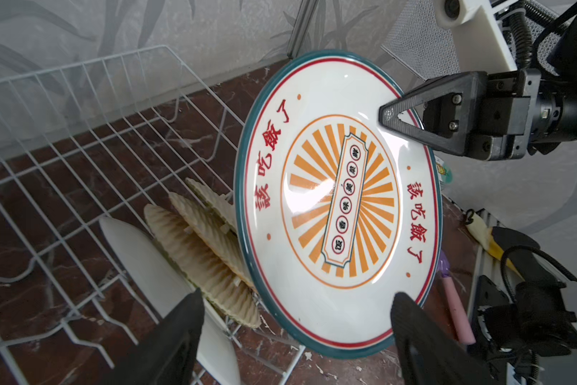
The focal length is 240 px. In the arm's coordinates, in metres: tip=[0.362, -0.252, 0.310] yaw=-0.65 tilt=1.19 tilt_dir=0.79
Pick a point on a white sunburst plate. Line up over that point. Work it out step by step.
White sunburst plate: pixel (337, 201)
Going straight down, the gripper lands at: (272, 325)
Error right in the image ≈ 0.045 m
Error up in the image ≈ 0.077 m
Image right, in the arm's axes = (cos(yaw), sin(yaw)) = (cos(-0.65), sin(-0.65)) = (0.796, -0.605)
Image up, in the arm's axes = (-sin(yaw), cos(yaw)) = (0.605, 0.796)
Move = error right × image right + error up × image up = 0.045 × (0.796, -0.605) + 0.077 × (0.605, 0.796) = (0.082, 0.034) m
New position = tip + move = (0.362, -0.252) + (0.082, 0.034) = (0.444, -0.218) m
Distance to move = √(0.082² + 0.034²) = 0.089 m
Lined up before moving (within 0.02 m)? 0.089 ≥ 0.02, so no
